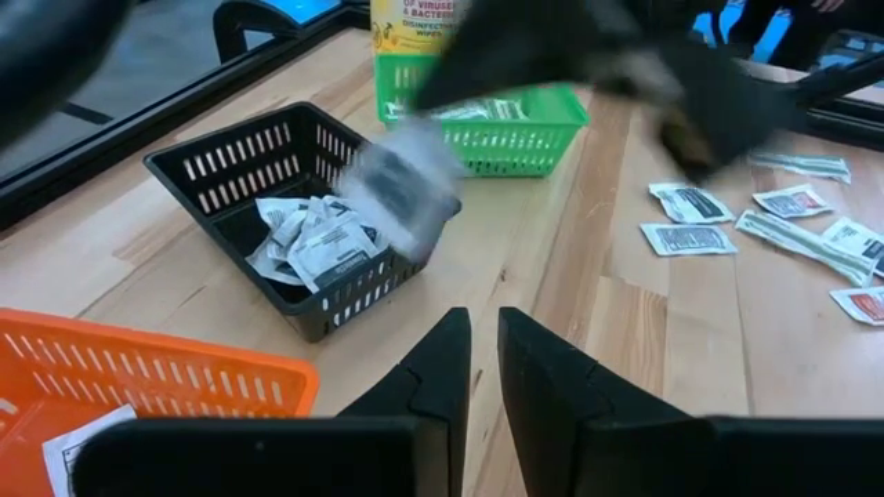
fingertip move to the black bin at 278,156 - left by 13.1 cm; up by 1.1 cm; forward by 22.7 cm
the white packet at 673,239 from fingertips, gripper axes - right by 15.6 cm; down by 4.6 cm; forward by 21.3 cm
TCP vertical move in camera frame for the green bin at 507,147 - up
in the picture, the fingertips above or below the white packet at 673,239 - below
